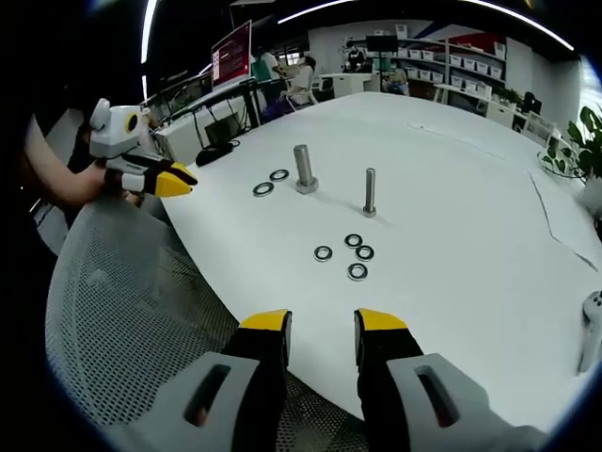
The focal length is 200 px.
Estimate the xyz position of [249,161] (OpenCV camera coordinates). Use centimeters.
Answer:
(-14.1, -13.9, 40.9)

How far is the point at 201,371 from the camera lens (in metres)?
0.047

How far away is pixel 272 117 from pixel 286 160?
213.7 cm

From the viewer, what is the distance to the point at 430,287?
15.8cm

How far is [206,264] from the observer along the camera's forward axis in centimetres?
21.7

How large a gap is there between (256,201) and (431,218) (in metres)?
0.247

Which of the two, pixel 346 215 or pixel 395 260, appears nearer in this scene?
pixel 395 260

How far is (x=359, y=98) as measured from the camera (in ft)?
2.668

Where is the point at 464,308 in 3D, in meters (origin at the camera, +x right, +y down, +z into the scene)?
(0.141, 0.078, 0.133)

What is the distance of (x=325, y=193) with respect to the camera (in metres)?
0.280

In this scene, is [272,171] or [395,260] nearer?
[395,260]

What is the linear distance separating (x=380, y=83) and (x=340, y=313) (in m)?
4.283

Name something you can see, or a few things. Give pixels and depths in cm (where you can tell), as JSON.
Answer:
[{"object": "slim threaded stud", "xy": [370, 191], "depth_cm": 21.4}, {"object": "thicker bolt", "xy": [303, 168], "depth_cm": 26.7}, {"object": "white table", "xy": [451, 226], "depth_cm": 20.4}, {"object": "grey mesh chair", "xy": [133, 311]}]

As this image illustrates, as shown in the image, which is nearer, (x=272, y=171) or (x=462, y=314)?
(x=462, y=314)

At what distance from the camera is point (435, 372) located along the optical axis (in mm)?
45

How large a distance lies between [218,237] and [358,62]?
4920 mm

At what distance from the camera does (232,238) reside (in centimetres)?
24.3

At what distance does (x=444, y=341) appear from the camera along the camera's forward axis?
119 millimetres
